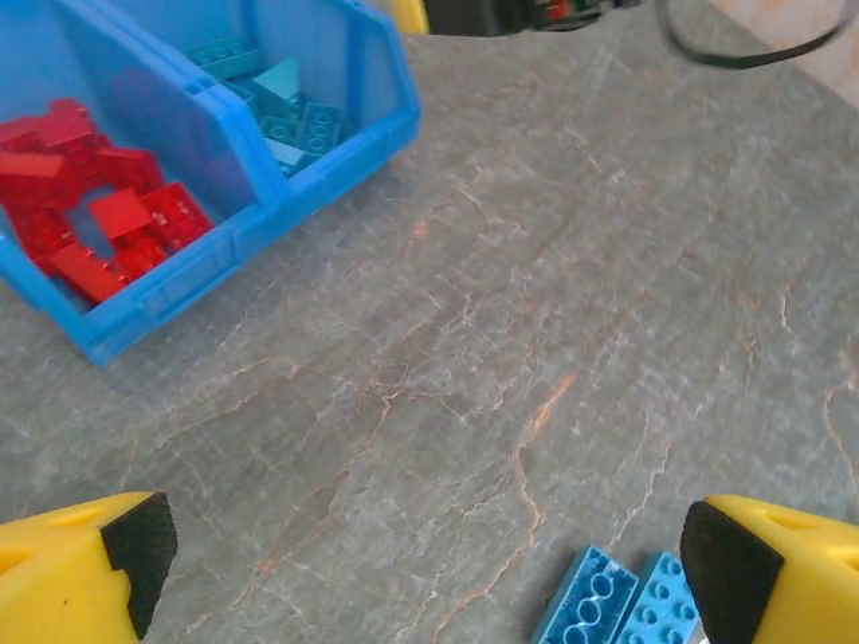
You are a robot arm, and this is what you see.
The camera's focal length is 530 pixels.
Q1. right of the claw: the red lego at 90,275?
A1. Nope

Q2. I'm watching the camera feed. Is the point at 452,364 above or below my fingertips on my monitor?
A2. The point at 452,364 appears above the fingertips in the picture.

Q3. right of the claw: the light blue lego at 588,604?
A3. Yep

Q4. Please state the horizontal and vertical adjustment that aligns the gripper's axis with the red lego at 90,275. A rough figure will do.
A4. The in-plane displacement from the gripper axis to the red lego at 90,275 amounts to 22 cm left and 5 cm down.

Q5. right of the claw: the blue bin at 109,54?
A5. Nope

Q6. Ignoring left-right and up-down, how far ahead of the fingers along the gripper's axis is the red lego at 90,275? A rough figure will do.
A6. Roughly 25 cm.

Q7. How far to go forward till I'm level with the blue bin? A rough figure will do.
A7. Approx. 33 cm.

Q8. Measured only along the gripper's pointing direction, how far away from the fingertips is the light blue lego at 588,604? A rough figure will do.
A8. 13 cm more.

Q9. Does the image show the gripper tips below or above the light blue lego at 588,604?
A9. The gripper tips appear above the light blue lego at 588,604 in the image.

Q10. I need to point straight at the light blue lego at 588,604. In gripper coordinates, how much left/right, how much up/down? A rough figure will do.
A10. It's 9 cm right and 20 cm down.

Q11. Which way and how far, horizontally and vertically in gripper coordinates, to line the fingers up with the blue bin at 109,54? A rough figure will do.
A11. It's 22 cm left and 8 cm up in the gripper's frame.

